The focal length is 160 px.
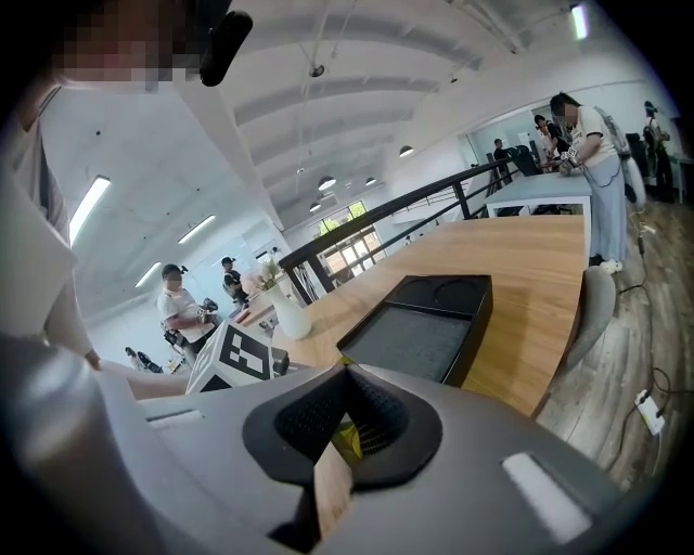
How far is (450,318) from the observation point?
0.773 ft

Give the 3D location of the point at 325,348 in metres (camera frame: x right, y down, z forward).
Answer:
(-0.060, 0.193, 0.448)

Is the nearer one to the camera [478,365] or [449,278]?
[478,365]

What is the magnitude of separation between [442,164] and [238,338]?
7065 millimetres

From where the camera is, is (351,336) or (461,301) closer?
(461,301)

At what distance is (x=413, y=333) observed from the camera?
254 millimetres

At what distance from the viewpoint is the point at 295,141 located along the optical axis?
11.024ft

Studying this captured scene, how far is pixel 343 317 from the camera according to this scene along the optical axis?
56.0cm

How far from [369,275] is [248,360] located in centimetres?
69.4

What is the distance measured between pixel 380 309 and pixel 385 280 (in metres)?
0.32

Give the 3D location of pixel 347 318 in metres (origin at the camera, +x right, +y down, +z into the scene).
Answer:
(0.003, 0.124, 0.537)

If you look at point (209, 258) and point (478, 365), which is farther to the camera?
point (209, 258)

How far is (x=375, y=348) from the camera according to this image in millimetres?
269

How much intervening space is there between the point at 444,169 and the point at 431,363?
273.29 inches

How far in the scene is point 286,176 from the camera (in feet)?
14.81

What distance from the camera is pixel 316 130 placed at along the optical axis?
3314 mm

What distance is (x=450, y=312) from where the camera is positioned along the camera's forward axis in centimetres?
23.3

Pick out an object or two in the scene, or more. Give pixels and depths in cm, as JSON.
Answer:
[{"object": "box", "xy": [418, 330], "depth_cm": 25.5}]
